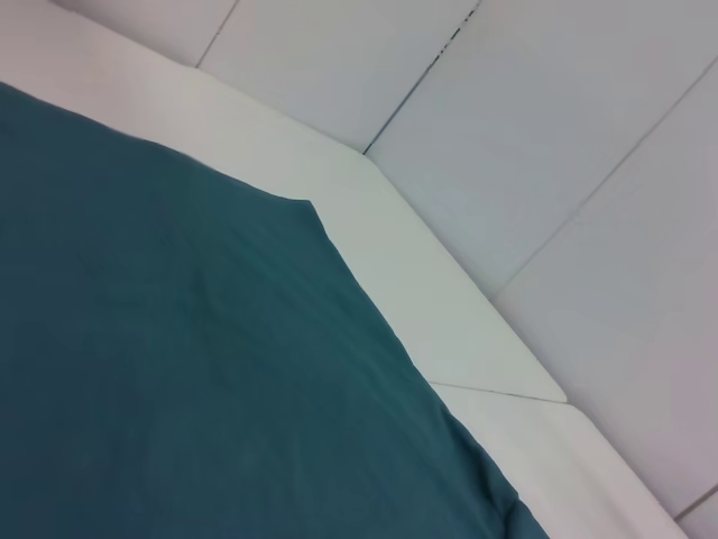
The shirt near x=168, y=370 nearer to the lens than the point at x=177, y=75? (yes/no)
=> yes
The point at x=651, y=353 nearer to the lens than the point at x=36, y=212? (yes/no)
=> no
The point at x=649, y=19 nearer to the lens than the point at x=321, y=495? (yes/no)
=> no
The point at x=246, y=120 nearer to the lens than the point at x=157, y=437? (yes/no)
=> no
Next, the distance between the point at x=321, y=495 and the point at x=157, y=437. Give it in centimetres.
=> Around 11.1 centimetres.
